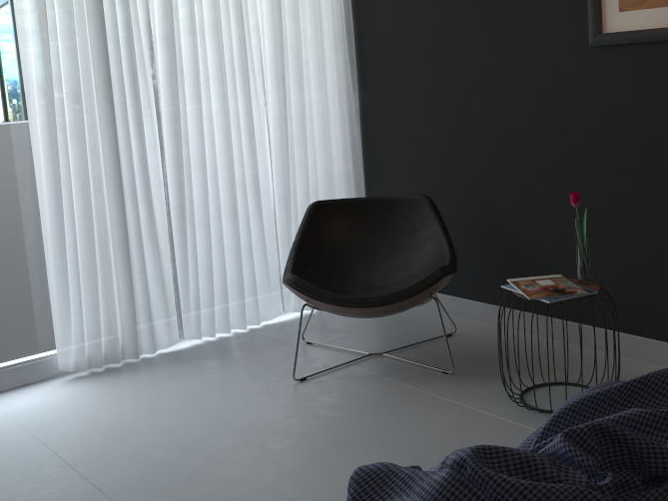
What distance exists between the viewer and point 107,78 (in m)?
4.03

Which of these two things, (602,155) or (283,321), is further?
(283,321)

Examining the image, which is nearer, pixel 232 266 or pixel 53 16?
pixel 53 16

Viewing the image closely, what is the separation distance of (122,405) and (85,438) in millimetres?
327

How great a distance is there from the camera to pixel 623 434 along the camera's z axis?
154cm

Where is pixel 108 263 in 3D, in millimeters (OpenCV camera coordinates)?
(-1049, 60, 4171)

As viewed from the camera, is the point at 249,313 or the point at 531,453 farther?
the point at 249,313

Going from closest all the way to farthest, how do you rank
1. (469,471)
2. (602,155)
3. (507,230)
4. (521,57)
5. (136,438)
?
(469,471) → (136,438) → (602,155) → (521,57) → (507,230)

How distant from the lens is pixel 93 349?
4.20 m

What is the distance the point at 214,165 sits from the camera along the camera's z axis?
445 centimetres

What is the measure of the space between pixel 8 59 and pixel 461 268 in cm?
238

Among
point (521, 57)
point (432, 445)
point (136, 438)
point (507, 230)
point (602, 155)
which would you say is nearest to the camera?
point (432, 445)

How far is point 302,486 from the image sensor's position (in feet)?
9.43

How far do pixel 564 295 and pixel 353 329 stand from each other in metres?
1.56

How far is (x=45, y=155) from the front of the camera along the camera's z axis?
397cm

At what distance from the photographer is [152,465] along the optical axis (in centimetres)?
313

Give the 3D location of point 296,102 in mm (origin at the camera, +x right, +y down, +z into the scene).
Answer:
(-204, -798, 4714)

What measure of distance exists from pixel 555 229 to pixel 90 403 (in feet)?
7.11

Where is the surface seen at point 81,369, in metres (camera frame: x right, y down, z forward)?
(-1.16, 0.55, 4.17)

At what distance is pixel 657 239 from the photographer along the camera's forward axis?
357 centimetres

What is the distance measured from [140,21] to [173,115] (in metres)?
0.47

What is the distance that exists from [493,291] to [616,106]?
3.88 ft

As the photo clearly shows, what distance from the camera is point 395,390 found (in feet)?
11.9
